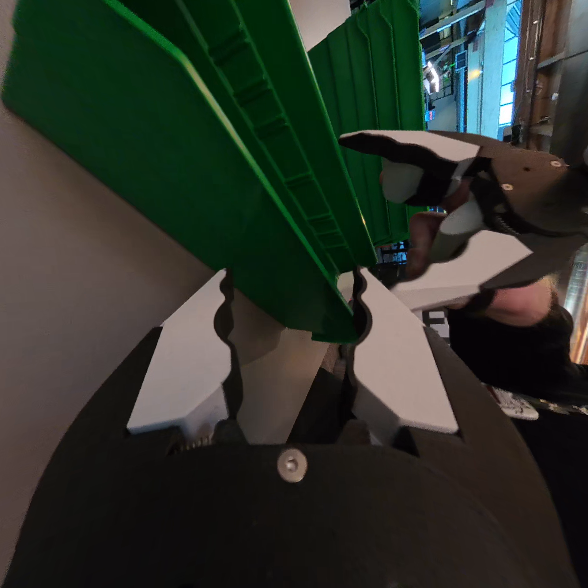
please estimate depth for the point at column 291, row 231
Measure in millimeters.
approx. 126 millimeters
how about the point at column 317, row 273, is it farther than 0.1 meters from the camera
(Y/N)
Y
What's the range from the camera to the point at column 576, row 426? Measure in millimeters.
approx. 241 millimeters
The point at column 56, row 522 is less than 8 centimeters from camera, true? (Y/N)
Y
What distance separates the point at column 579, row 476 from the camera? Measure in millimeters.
approx. 212 millimeters
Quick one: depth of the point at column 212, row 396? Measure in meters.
approx. 0.066 meters
